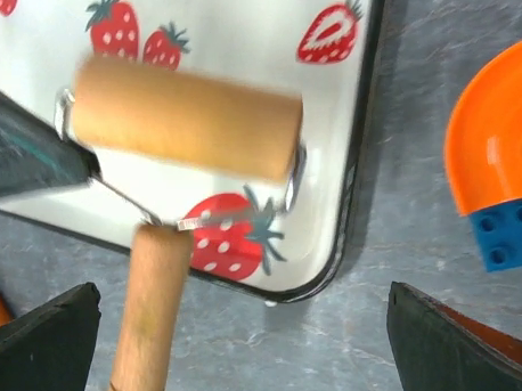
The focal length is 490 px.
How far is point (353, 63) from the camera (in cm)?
26.9
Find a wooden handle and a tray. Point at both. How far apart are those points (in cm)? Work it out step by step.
Wooden handle: at (162, 246), depth: about 22.5 cm
Tray: at (260, 23), depth: about 29.3 cm
Gap in the image plane: about 14.0 cm
Depth gap = 29.3 - 22.5 = 6.8 cm
Distance = sqrt(gap in the image plane^2 + depth gap^2) = sqrt(14.0^2 + 6.8^2) = 15.6 cm
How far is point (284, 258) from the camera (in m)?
0.31
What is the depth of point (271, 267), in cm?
31.5
